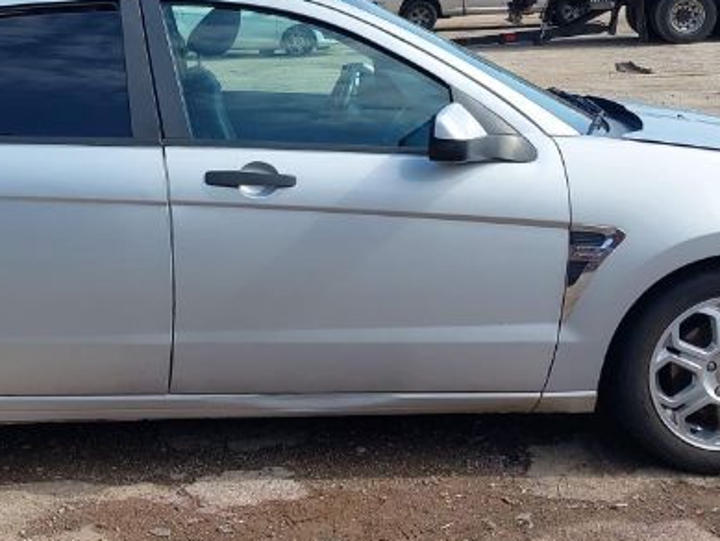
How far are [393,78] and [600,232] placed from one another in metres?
0.82

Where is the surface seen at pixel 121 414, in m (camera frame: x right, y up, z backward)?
(-0.78, -0.47, -4.07)

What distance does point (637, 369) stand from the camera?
13.7 ft

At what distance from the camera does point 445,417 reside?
4.81 metres

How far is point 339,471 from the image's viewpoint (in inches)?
169

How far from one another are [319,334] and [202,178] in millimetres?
624

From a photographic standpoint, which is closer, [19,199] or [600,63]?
[19,199]

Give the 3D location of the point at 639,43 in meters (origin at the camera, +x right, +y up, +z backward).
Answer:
(4.83, 3.97, -22.13)

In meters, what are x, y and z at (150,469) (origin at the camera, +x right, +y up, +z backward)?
(-0.72, -0.68, -4.29)

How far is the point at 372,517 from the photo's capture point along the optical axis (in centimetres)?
398

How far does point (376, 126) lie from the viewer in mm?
4062

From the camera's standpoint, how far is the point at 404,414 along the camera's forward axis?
4.40 metres

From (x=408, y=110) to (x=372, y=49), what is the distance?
24cm

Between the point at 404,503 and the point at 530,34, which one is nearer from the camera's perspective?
the point at 404,503

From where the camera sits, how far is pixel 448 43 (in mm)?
4442

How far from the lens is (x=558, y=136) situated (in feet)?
13.6

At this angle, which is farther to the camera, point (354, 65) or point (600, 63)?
point (600, 63)

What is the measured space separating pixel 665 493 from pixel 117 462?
1821mm

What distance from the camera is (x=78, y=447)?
14.6 feet

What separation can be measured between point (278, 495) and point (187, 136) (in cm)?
121

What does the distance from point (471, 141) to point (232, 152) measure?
2.47ft
